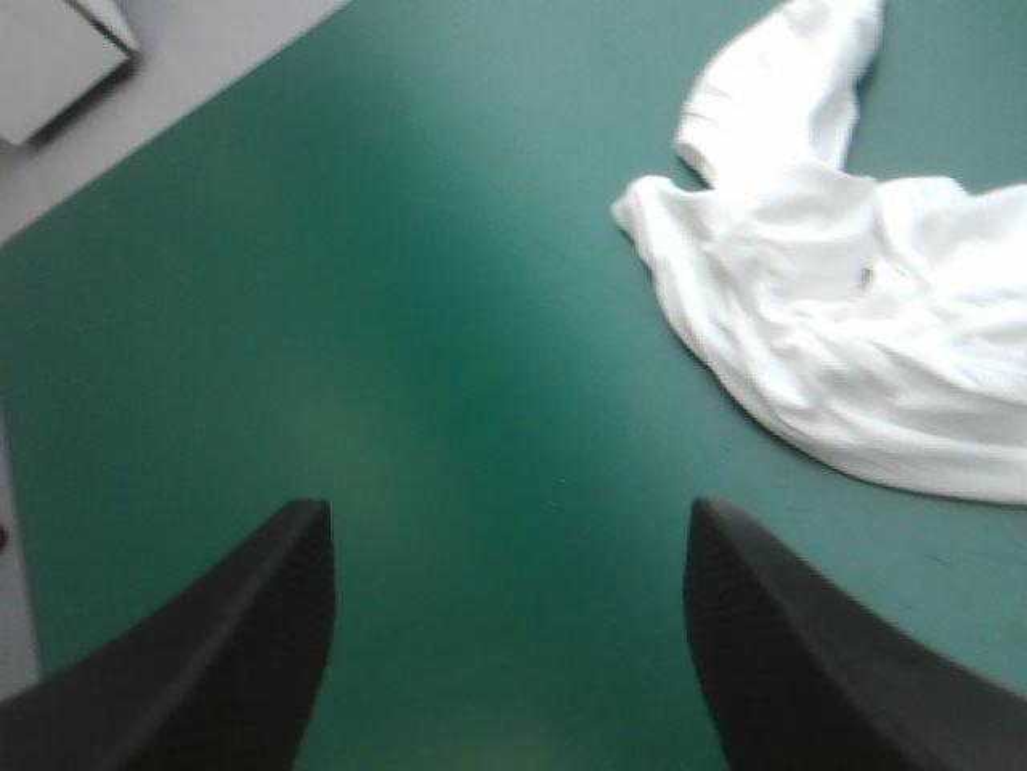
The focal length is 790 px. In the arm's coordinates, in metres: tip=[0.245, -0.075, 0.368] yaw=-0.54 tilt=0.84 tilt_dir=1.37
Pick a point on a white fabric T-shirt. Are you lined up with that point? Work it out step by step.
White fabric T-shirt: at (854, 305)
Where the gripper would land if lowered straight down: (738, 645)
Error right in the image ≈ 0.080 m
Error up in the image ≈ 0.160 m
Image right, in the arm's axes = (cos(yaw), sin(yaw)) = (cos(-0.54), sin(-0.54)) = (0.858, -0.514)
Image up, in the arm's axes = (-sin(yaw), cos(yaw)) = (0.514, 0.858)
Move = error right · image right + error up · image up = 0.080 · (0.858, -0.514) + 0.160 · (0.514, 0.858) = (0.151, 0.096) m
Goal = tip + move = (0.245, -0.075) + (0.151, 0.096) = (0.396, 0.021) m
Distance to move = √(0.151² + 0.096²) = 0.179 m
Lined up (within 0.02 m)? 0.179 ≥ 0.02, so no
